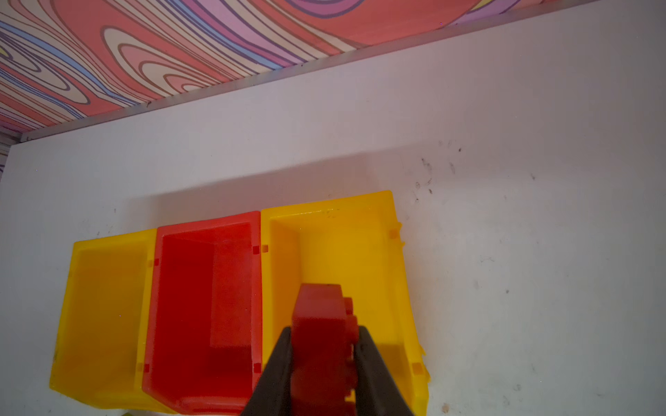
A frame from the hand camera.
**Question:** Tell me which of point (255, 295) and point (86, 59) sits nearer to the lens.
**Answer:** Point (255, 295).

**Question:** Which of these two is further from the camera: point (47, 39), point (75, 273)?
**Answer:** Point (47, 39).

**Question:** How much distance separates the camera from point (226, 112)?
**Answer:** About 0.366 metres.

**Question:** In this picture, how far from the camera is point (594, 31)?
**Answer:** About 0.255 metres.

